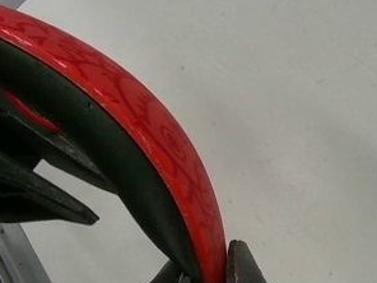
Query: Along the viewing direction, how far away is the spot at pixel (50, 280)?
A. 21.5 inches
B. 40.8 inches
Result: A. 21.5 inches
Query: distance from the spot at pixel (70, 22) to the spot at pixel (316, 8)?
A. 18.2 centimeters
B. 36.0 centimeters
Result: B. 36.0 centimeters
